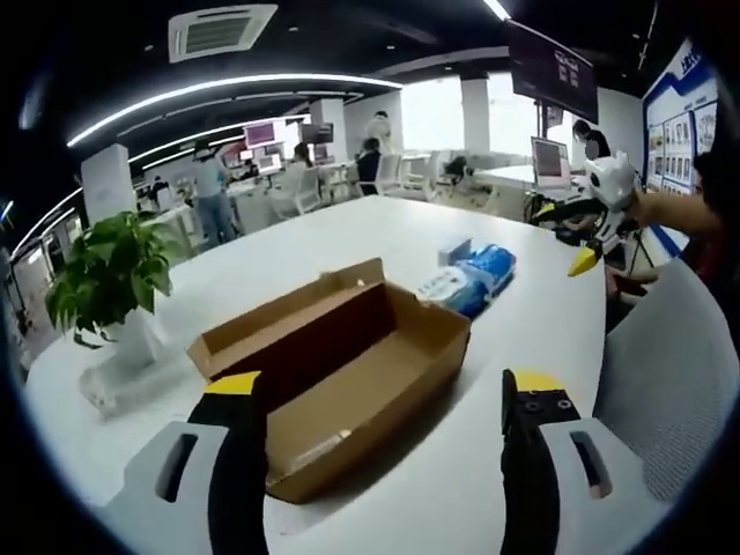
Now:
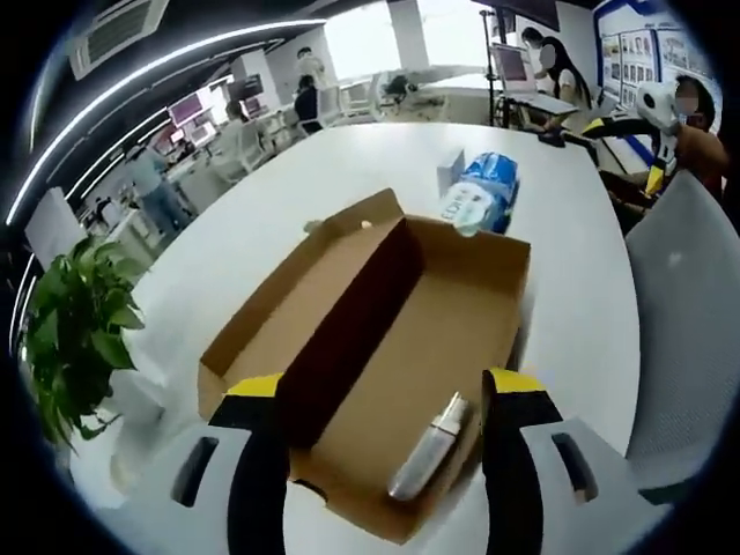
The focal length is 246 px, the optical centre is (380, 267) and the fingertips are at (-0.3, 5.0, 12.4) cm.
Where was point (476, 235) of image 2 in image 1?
[431, 307]
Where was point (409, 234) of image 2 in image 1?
[385, 297]
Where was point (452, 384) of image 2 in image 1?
[366, 409]
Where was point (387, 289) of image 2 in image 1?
[354, 332]
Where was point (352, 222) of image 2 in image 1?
[351, 279]
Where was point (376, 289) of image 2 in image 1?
[343, 328]
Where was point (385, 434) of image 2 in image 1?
[306, 429]
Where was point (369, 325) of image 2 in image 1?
[330, 353]
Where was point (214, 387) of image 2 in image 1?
[202, 360]
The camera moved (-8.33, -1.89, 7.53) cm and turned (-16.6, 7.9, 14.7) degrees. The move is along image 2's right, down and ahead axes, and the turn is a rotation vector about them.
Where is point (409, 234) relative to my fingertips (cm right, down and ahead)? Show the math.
In image 1: (385, 297)
Lens distortion: small
Without the rotation = (385, 297) rotated by (16.6, -7.9, -14.7) degrees = (349, 228)
Shift in x = 349 - 409 = -60 px
Pixels from centre = 349 - 380 = -31 px
Depth = (focal length * move right - pixels from centre * move ahead) / shift = (246 * (-8.33) - (-31) * 7.53) / (-60) = (-2049.18 - (-233.43)) / (-60) = -1815.75 / (-60) = 30.3 cm
Right of the camera = (x - centre x) * depth / focal length = (409 - 380) * 30.3 / 246 = 3.6 cm
Down from the camera = (y - centre y) * depth / focal length = (234 - 267) * 30.3 / 246 = -4.1 cm
From the fingertips = (right, down, depth) - fingertips = (3.6, -4.1, 30.3) - (-0.3, 5.0, 12.4) = (3.9, -9.1, 17.9) cm
Between the fingers? no
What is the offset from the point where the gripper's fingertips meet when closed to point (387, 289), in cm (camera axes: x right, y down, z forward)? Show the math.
In image 1: (354, 332)
Lens distortion: small
Without the rotation = (354, 332) rotated by (16.6, -7.9, -14.7) degrees = (329, 269)
Shift in x = 329 - 387 = -58 px
Pixels from centre = 329 - 380 = -51 px
Depth = (focal length * move right - pixels from centre * move ahead) / shift = (246 * (-8.33) - (-51) * 7.53) / (-58) = (-2049.18 - (-384.03)) / (-58) = -1665.15 / (-58) = 28.7 cm
Right of the camera = (x - centre x) * depth / focal length = (387 - 380) * 28.7 / 246 = 0.8 cm
Down from the camera = (y - centre y) * depth / focal length = (289 - 267) * 28.7 / 246 = 2.6 cm
From the fingertips = (right, down, depth) - fingertips = (0.8, 2.6, 28.7) - (-0.3, 5.0, 12.4) = (1.1, -2.4, 16.3) cm
Between the fingers? no
